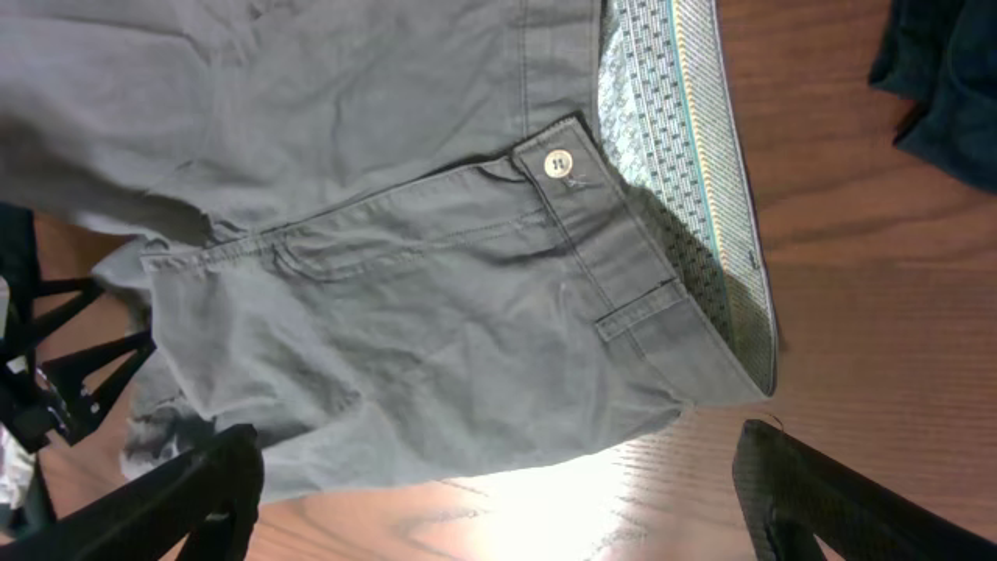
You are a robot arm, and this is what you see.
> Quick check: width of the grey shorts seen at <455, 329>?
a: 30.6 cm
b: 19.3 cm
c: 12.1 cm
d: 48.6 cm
b
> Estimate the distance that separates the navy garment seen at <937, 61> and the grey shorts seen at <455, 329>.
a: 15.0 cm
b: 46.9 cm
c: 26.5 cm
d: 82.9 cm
c
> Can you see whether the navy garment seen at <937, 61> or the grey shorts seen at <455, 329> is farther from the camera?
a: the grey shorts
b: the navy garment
a
